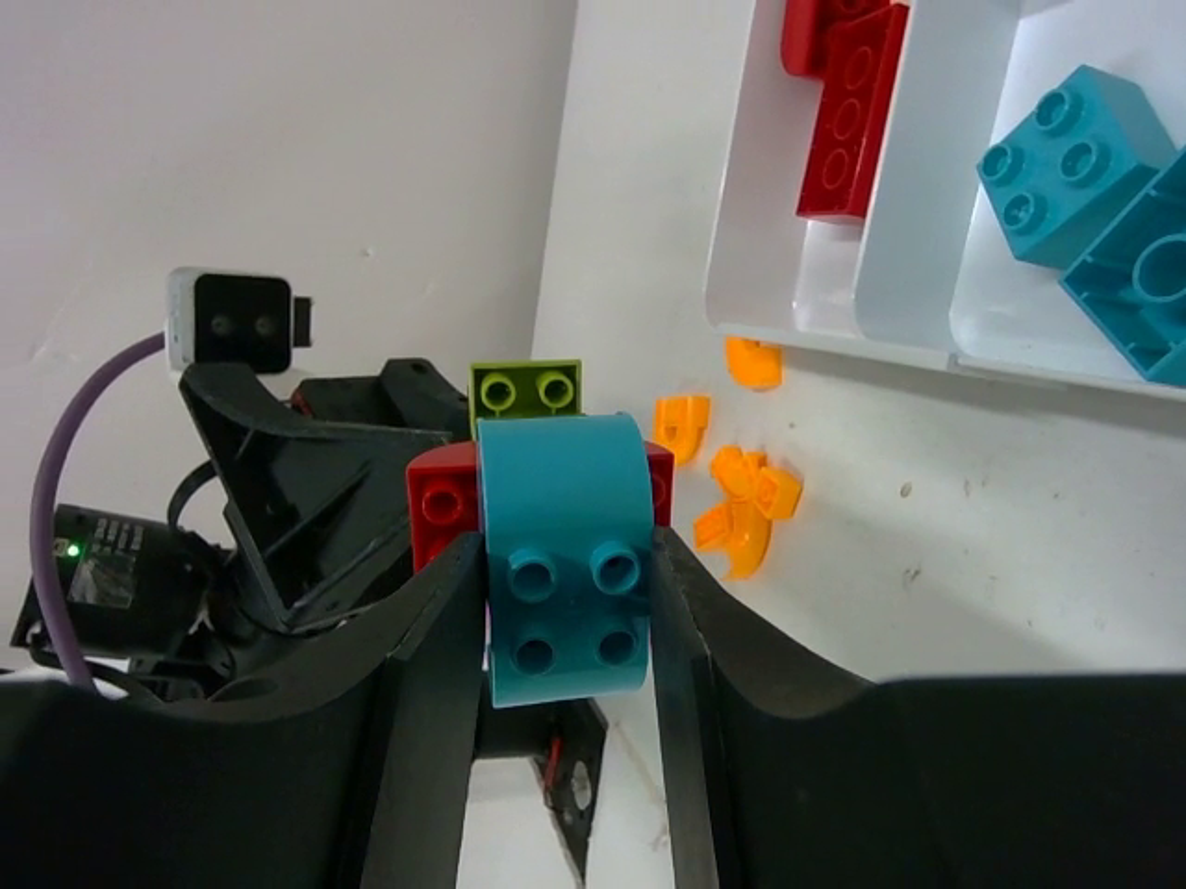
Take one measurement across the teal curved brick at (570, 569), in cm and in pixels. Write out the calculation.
Actual size ≈ 5.7 cm
Endpoints: (563, 415), (576, 696)
Apparent size = √((576 − 563)² + (696 − 415)²) = 281 px
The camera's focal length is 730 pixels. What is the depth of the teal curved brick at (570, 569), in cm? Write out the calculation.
Depth = focal length × actual size ÷ apparent size = 730 × 5.7 ÷ 281 = 14.8 cm
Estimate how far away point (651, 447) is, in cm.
16.6
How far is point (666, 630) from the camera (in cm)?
10.6
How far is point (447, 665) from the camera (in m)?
0.10
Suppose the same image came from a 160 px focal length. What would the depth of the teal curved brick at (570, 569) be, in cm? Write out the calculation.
Depth = focal length × actual size ÷ apparent size = 160 × 5.7 ÷ 281 = 3.2 cm
